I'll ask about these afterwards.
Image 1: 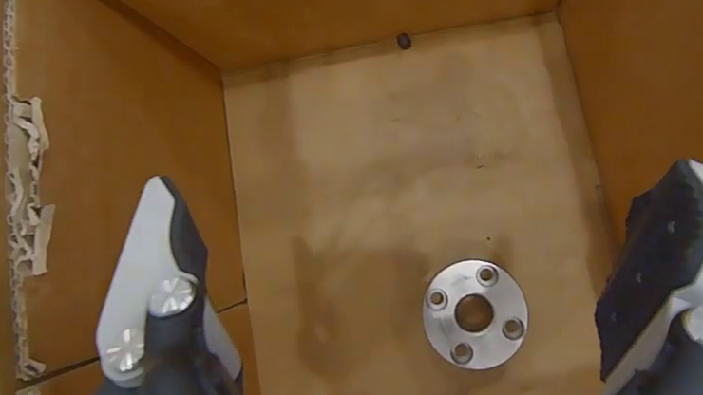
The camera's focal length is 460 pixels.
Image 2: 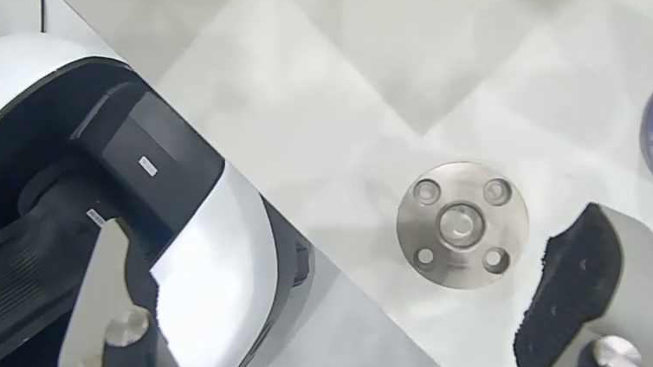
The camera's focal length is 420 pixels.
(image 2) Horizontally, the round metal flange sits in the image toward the right.
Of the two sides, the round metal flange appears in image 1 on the right.
